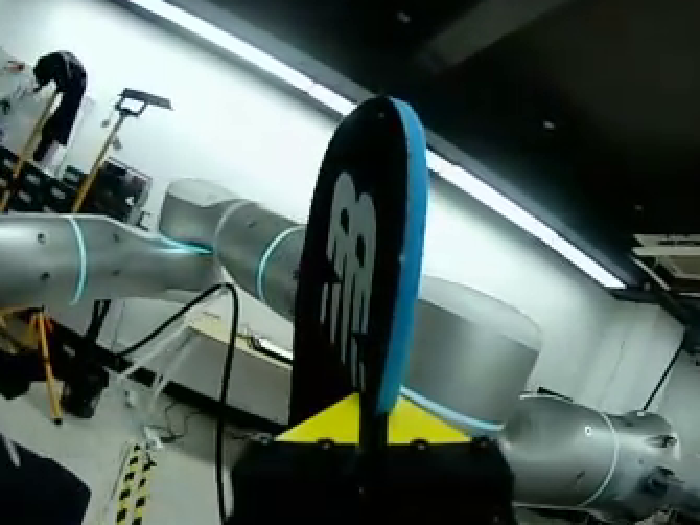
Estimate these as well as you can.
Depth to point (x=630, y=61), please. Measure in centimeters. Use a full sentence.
Relative to the camera, point (x=630, y=61) sits at a depth of 207.7 cm.

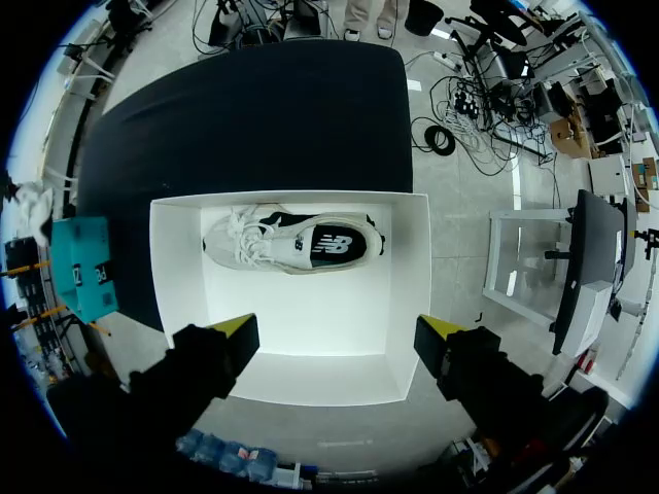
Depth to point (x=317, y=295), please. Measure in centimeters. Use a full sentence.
Relative to the camera, point (x=317, y=295) sits at a depth of 38.0 cm.

